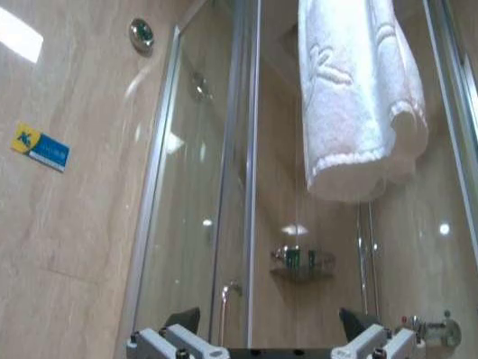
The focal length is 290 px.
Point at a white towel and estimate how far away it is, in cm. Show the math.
Pixel: (363, 104)
Edges: (303, 101), (422, 94)
Apparent size = sqrt((422 - 303)^2 + (101 - 94)^2) = 119 px
Physical size: about 20.1 cm
Distance = focal length * physical size / apparent size = 290 * 20.1 / 119 = 49.0 cm
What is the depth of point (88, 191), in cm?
84.4
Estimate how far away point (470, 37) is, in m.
1.188
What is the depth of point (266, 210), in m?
1.416
